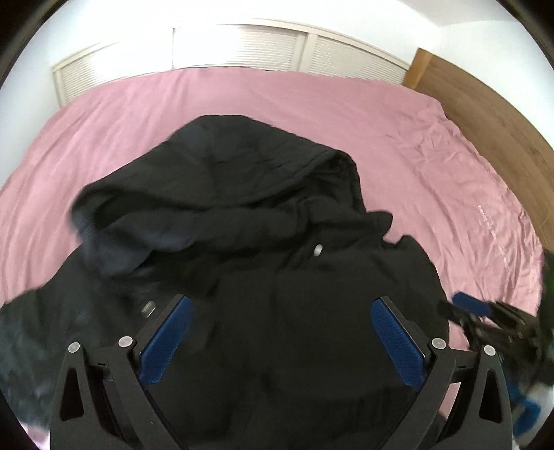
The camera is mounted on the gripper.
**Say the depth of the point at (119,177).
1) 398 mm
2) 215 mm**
2) 215 mm

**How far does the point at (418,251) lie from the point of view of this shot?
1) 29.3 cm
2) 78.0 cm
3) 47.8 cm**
1) 29.3 cm

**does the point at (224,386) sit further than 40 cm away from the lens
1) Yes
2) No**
2) No

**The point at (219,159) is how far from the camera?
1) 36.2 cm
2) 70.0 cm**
1) 36.2 cm

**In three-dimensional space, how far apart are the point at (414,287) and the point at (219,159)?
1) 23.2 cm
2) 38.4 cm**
2) 38.4 cm

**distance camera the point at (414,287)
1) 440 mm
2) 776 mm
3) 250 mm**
3) 250 mm

